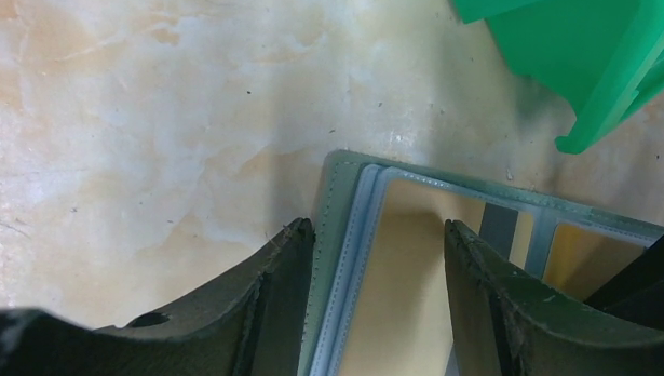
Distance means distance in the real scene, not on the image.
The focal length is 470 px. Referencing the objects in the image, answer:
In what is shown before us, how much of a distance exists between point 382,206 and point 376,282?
2.6cm

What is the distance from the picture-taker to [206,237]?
150mm

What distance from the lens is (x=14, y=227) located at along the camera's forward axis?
0.139m

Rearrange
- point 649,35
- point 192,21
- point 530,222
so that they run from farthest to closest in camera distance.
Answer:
point 530,222 → point 192,21 → point 649,35

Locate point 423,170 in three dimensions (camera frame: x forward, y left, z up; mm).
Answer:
(161, -32, 6)

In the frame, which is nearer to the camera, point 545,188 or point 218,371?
point 218,371

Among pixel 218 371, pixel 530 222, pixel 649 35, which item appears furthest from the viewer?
pixel 530 222

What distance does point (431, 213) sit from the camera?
157 millimetres

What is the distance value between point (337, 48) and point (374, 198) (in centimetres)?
5.0

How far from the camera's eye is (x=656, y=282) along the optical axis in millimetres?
127

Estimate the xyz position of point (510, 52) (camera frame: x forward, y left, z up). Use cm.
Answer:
(15.1, -6.0, 4.6)

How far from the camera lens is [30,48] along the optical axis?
0.132 metres

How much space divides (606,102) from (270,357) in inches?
3.98

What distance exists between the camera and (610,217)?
0.577ft

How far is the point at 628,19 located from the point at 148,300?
15.1 cm

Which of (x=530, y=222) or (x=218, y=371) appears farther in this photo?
(x=530, y=222)

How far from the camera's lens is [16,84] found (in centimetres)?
13.2

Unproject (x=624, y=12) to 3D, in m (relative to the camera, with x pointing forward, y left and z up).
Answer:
(0.097, -0.065, 0.039)

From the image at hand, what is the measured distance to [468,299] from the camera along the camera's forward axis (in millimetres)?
106

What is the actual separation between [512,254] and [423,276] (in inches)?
1.35

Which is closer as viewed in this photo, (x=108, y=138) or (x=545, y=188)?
(x=108, y=138)

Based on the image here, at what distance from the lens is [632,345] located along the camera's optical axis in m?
0.040

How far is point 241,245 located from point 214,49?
0.061 metres
